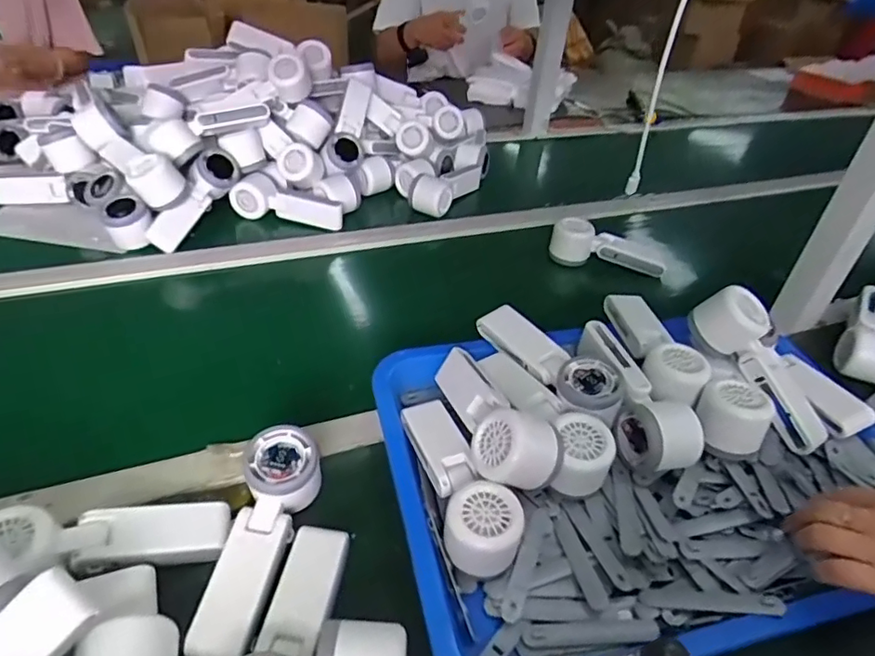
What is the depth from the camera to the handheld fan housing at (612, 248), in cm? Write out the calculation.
Edge pixels: (548, 249), (664, 265)
True size across the line of sight ~ 17.2 cm
Size in pixels = sqrt((664 - 548)**2 + (265 - 249)**2) = 117 px
Focal length ~ 560 px
Depth = focal length * true size / size in pixels = 560 * 17.2 / 117 = 82.3 cm
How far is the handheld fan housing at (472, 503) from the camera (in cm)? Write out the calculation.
Edge pixels: (439, 400), (499, 575)
True size across the line of sight ~ 15.2 cm
Size in pixels = sqrt((499 - 439)**2 + (575 - 400)**2) = 185 px
Depth = focal length * true size / size in pixels = 560 * 15.2 / 185 = 46.0 cm
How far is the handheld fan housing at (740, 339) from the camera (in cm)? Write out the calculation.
Edge pixels: (707, 298), (828, 435)
True size across the line of sight ~ 17.8 cm
Size in pixels = sqrt((828 - 707)**2 + (435 - 298)**2) = 183 px
Depth = focal length * true size / size in pixels = 560 * 17.8 / 183 = 54.5 cm
